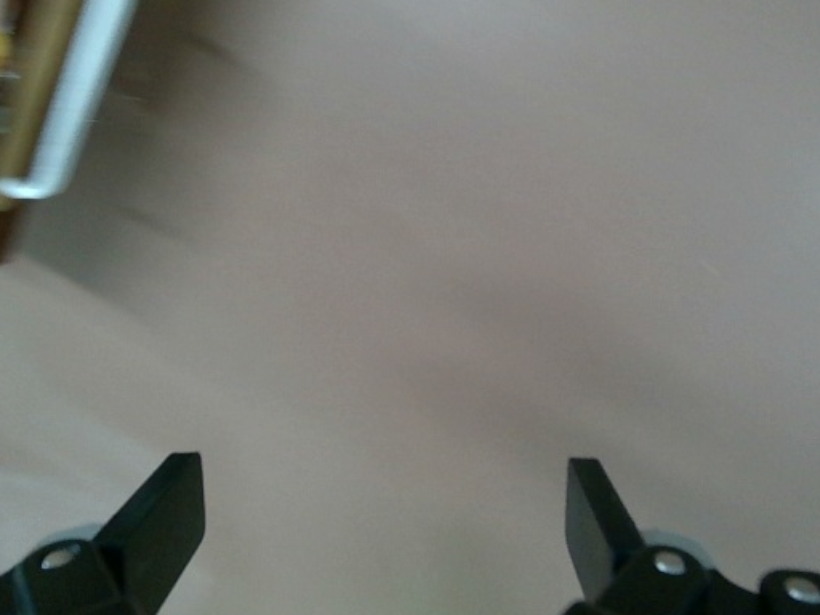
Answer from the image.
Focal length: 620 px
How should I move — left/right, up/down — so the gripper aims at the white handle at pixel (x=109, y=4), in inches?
7.3 inches to the left, 7.2 inches up
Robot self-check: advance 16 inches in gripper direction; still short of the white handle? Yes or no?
no
